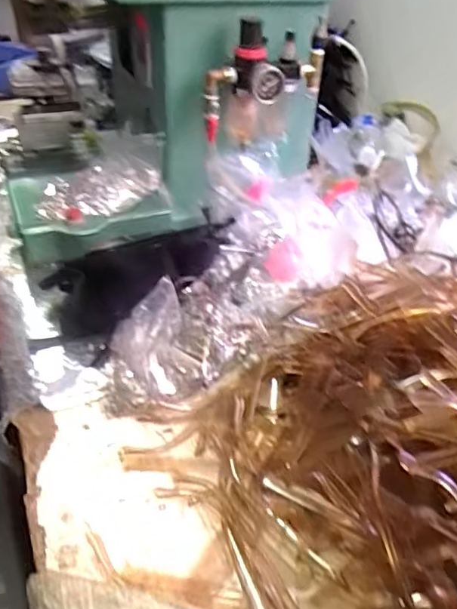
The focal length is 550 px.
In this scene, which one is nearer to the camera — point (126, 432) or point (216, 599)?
point (216, 599)

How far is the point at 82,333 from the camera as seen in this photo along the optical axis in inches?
25.32

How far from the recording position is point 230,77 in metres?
0.661

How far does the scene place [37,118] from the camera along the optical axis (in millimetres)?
799

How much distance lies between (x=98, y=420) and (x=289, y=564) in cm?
23.3

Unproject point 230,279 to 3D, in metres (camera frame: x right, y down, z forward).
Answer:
(0.002, -0.033, 0.714)

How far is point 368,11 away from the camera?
49.36 inches

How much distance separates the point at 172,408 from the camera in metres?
0.570

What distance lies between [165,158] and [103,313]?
0.243 metres

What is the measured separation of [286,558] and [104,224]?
0.463 m

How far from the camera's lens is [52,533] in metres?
0.469

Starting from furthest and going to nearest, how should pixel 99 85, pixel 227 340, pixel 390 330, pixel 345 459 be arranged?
pixel 99 85 → pixel 227 340 → pixel 390 330 → pixel 345 459

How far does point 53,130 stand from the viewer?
2.687ft

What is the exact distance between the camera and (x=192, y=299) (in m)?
0.699

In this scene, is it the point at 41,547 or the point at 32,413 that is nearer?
the point at 41,547

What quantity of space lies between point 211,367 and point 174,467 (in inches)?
4.84

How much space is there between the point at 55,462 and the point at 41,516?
5.6 centimetres

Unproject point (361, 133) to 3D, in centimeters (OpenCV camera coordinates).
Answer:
(25.3, -32.6, 102.7)

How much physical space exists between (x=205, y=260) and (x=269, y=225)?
0.450ft

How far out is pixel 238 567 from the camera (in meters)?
0.453

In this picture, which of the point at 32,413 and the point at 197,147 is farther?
the point at 197,147

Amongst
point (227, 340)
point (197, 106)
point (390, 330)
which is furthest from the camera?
point (197, 106)

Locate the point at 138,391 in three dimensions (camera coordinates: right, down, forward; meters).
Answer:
(-0.092, 0.089, 0.564)
